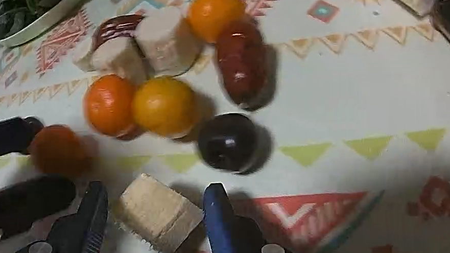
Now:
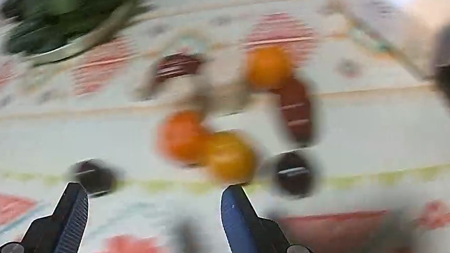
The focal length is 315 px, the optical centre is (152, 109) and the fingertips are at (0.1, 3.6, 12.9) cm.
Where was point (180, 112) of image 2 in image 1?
[103, 76]
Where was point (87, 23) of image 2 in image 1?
[48, 0]
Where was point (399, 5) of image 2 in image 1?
out of view
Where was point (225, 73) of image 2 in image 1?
[163, 28]
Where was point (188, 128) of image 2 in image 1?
[108, 92]
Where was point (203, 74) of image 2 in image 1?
[140, 33]
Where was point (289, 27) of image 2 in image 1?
out of view
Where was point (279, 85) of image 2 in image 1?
[219, 34]
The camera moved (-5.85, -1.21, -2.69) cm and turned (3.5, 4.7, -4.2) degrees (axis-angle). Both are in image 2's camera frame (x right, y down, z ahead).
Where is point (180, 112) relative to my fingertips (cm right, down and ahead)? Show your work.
In image 1: (103, 76)
Lens distortion: small
Corrected for the turn = (103, 76) rotated by (-3.5, -4.7, 4.2) degrees = (78, 90)
Shift in x = 78 - 180 = -102 px
Pixels from centre = 78 - 152 = -74 px
Depth = (focal length * move right - pixels from centre * move ahead) / shift = (315 * (-5.85) - (-74) * (-2.69)) / (-102) = (-1842.75 - 199.06) / (-102) = -2041.81 / (-102) = 20.0 cm
Right of the camera = (x - centre x) * depth / focal length = (180 - 152) * 20.0 / 315 = 1.8 cm
Down from the camera = (y - centre y) * depth / focal length = (112 - 109) * 20.0 / 315 = 0.2 cm
From the fingertips = (right, down, depth) - fingertips = (1.8, 0.2, 20.0) - (0.1, 3.6, 12.9) = (1.7, -3.4, 7.1) cm
Between the fingers? no
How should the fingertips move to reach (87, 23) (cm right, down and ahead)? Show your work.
In image 1: (48, 0)
Lens distortion: too large to triangulate
Depth ≈ 33.9 cm
Right of the camera ≈ -7.3 cm
Down from the camera ≈ -9.7 cm
From the fingertips = (right, down, depth) - fingertips = (-7.3, -9.7, 33.9) - (0.1, 3.6, 12.9) = (-7.4, -13.3, 21.0) cm
Between the fingers? no
